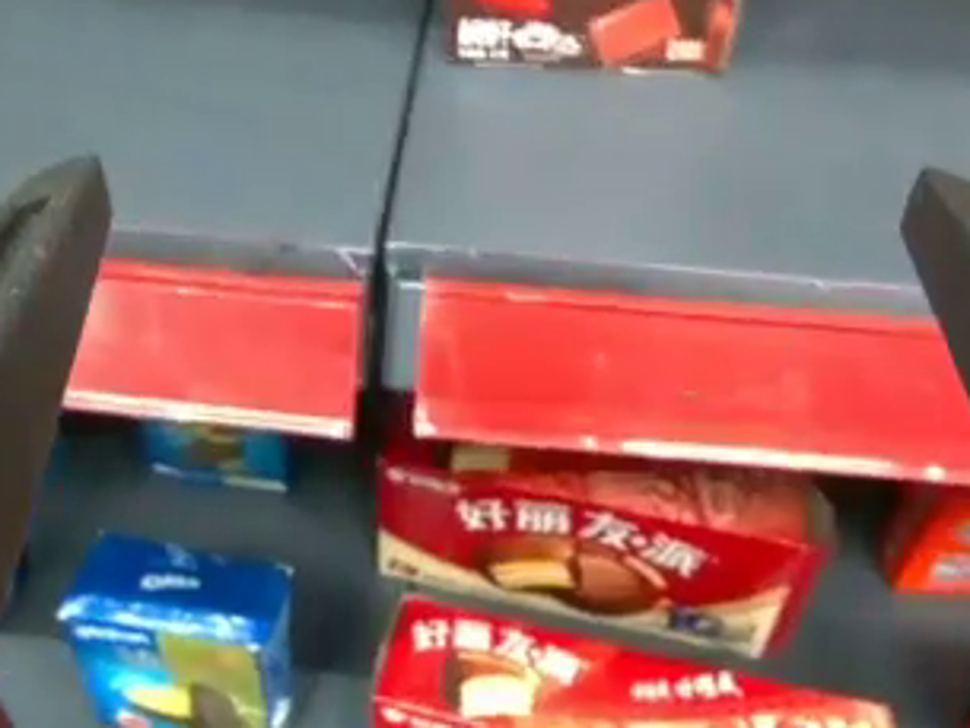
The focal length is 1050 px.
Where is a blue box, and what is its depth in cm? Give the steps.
Location: (173, 611)
Edge pixels: (64, 630), (289, 671)
Apparent size = sqrt((289 - 64)**2 + (671 - 630)**2) = 229 px
True size ~ 11.1 cm
Depth = focal length * true size / apparent size = 1050 * 11.1 / 229 = 50.9 cm
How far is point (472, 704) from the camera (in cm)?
45.5
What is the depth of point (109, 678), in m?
0.528
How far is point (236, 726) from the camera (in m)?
0.535
